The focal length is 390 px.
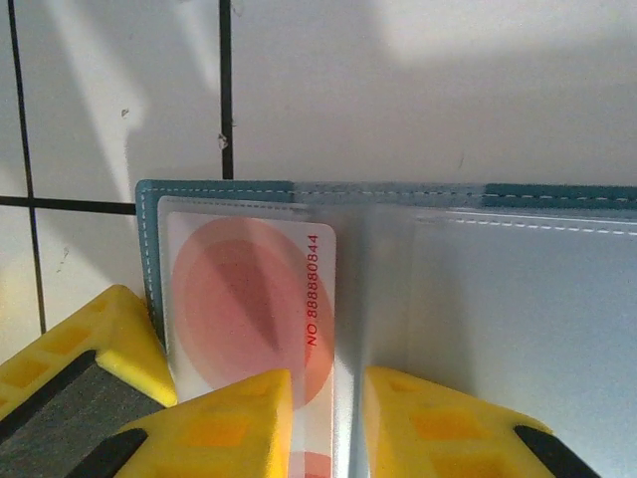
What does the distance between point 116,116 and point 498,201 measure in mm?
118

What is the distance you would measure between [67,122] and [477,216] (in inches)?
5.56

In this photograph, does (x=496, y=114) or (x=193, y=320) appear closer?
(x=496, y=114)

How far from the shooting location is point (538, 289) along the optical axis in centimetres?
8.0

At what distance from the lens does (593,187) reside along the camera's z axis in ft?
0.238

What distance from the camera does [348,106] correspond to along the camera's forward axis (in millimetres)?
93

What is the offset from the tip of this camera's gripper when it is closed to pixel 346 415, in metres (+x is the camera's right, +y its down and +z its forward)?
(0.005, 0.011, 0.009)

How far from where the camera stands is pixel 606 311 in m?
0.075

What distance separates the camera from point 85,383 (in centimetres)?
9.2

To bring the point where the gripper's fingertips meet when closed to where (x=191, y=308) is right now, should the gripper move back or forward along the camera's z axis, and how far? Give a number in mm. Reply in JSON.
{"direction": "forward", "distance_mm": 20}

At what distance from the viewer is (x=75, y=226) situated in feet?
0.478

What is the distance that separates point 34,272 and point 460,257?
0.168 m

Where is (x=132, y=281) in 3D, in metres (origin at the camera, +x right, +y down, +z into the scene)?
(-0.064, 0.013, 0.135)

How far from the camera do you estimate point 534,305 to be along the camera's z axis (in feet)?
0.265

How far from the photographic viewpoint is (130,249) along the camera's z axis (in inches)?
5.25

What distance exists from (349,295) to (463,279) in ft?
0.088

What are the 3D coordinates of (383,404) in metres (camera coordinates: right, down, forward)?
(0.012, 0.029, 0.071)

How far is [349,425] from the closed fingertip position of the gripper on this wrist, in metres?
0.018

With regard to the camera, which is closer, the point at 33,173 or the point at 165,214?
the point at 165,214

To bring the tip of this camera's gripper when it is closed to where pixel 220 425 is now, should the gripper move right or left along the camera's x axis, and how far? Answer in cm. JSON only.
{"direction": "left", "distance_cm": 2.0}

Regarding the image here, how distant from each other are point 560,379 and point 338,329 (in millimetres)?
49

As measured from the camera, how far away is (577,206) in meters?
0.074

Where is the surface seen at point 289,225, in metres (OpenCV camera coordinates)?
(-0.007, -0.004, 0.095)

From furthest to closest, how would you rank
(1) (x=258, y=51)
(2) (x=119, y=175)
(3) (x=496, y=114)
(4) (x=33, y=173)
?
(4) (x=33, y=173) → (2) (x=119, y=175) → (1) (x=258, y=51) → (3) (x=496, y=114)

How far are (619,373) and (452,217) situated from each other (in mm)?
43

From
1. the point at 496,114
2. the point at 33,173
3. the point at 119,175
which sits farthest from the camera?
the point at 33,173
